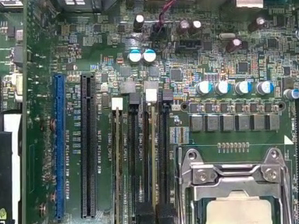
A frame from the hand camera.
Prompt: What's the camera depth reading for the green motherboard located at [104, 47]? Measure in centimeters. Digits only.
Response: 20.2

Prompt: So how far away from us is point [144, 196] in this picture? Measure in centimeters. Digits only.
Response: 20.1

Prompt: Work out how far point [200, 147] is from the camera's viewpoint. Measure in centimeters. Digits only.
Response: 20.8

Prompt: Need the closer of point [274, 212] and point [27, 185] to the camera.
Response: point [27, 185]

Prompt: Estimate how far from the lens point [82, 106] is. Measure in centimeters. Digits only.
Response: 19.8

